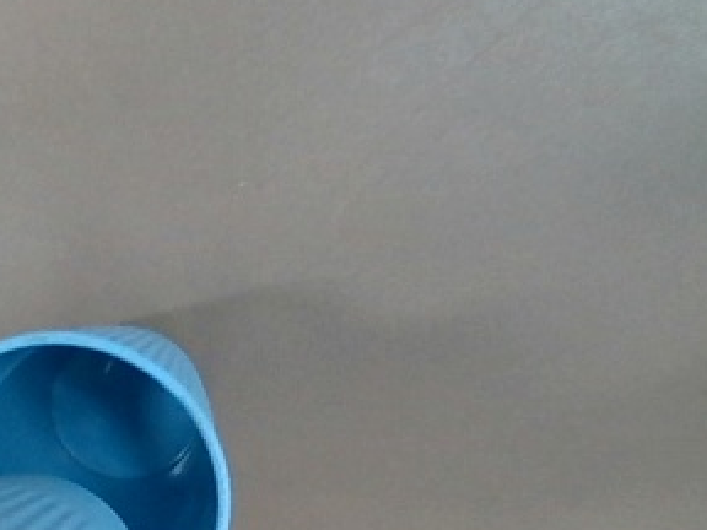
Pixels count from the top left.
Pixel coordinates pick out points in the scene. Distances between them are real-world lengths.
| est. distance the point at (99, 413) to the point at (465, 160) | 5.8 inches |
| est. distance the point at (580, 55) to the point at (433, 6) | 1.9 inches |
| est. distance the point at (681, 155) to the point at (671, 379) | 2.9 inches |
| the point at (580, 55) z-depth | 12.7 inches |
| camera depth of the point at (681, 155) | 12.9 inches |
| camera range to the point at (433, 6) | 12.5 inches |
| the point at (671, 379) observed depth | 13.2 inches |
